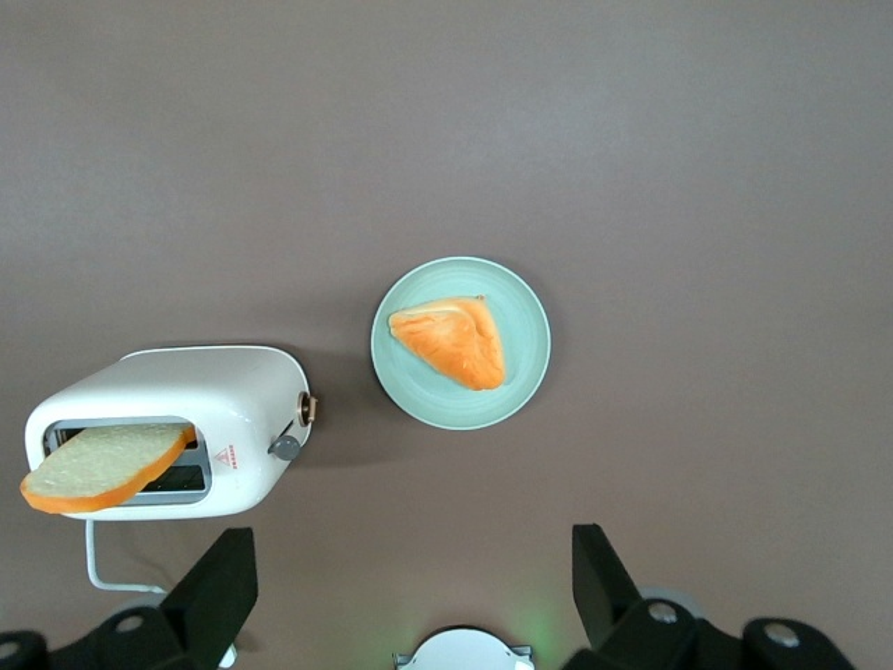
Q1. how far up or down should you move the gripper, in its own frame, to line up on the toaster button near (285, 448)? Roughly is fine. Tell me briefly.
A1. You'd move 0.10m down.

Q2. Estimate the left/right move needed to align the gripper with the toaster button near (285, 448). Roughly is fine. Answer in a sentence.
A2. Measured left/right from the fingertips, the toaster button near (285, 448) sits 0.15m to the left.

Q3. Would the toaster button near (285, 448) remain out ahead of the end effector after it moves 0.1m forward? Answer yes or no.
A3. Yes.

